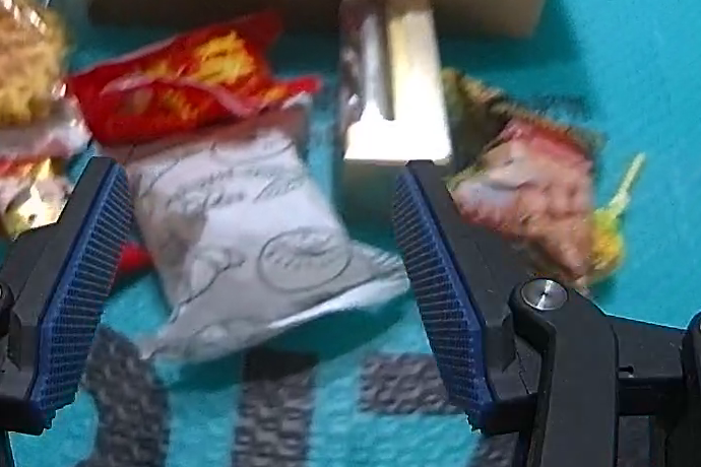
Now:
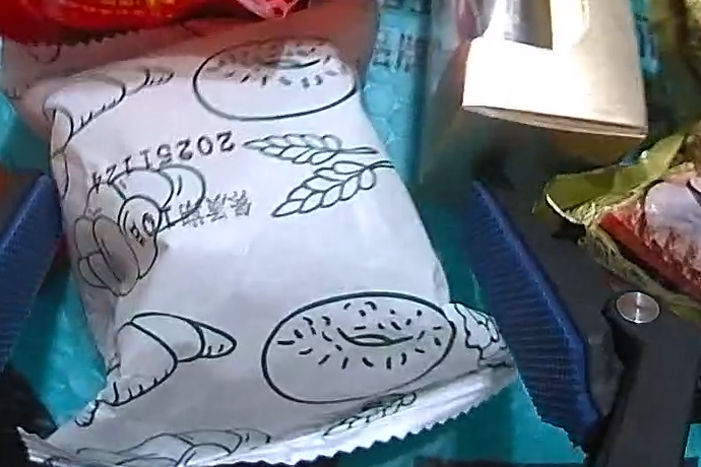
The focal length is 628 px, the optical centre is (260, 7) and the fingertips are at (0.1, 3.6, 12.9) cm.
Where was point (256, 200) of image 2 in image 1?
[247, 194]
